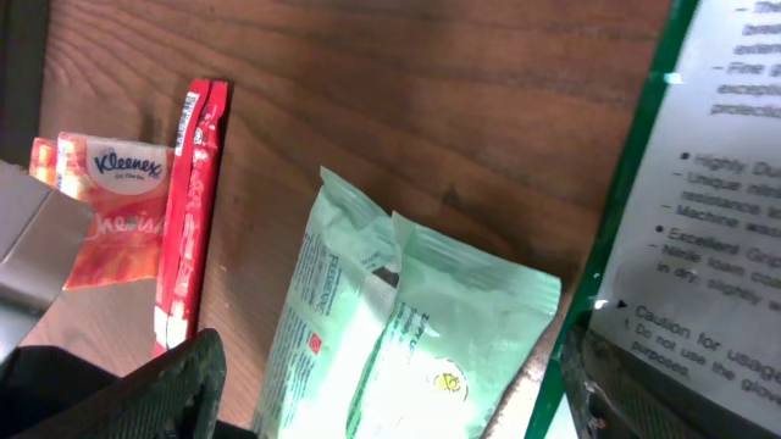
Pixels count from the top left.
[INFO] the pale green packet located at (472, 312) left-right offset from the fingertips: Right 0.021 m
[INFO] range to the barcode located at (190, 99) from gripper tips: 0.172 m
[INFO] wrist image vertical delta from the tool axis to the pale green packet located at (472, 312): Up 0.009 m
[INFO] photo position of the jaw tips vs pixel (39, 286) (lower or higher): Lower
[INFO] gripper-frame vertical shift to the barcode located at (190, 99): Up 0.043 m
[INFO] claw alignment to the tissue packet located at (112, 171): Left 0.133 m, then up 0.013 m
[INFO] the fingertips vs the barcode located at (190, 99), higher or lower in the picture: Lower
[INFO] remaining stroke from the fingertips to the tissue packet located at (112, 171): 0.108 m
